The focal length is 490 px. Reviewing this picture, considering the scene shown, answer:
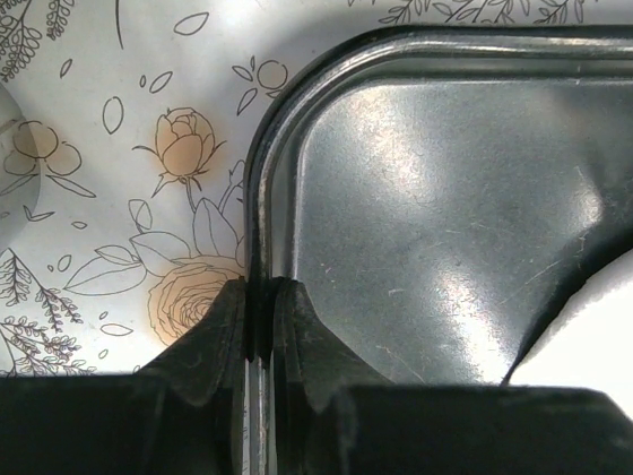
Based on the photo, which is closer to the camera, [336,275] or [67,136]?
[67,136]

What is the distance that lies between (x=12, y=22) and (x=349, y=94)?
8.4cm

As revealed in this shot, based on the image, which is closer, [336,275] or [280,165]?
[280,165]

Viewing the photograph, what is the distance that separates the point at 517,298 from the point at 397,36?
0.101 metres

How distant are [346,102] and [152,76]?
5.1 centimetres

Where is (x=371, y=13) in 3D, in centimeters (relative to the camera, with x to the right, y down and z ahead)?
(1.3, -5.6, 12.1)

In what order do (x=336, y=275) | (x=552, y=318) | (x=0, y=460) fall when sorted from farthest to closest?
(x=552, y=318) > (x=336, y=275) > (x=0, y=460)

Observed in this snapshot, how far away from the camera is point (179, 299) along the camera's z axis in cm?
15.2

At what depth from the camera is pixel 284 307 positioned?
0.113 m

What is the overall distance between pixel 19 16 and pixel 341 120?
8.3cm

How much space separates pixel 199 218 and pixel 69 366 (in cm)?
7.2

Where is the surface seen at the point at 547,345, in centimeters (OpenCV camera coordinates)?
(8.2, 3.9, 18.2)

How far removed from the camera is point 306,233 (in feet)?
0.486

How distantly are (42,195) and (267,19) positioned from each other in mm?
77

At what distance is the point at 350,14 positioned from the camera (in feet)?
0.396

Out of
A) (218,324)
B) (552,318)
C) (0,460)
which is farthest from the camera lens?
(552,318)

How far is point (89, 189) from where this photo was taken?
12.9cm

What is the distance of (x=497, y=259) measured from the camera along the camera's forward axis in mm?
165

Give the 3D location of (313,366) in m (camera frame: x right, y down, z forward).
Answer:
(-0.001, 0.021, 0.080)

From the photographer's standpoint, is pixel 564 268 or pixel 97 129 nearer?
pixel 97 129

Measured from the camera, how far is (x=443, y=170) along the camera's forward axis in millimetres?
146

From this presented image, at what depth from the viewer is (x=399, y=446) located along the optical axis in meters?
0.032

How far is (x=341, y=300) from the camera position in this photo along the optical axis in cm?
16.2
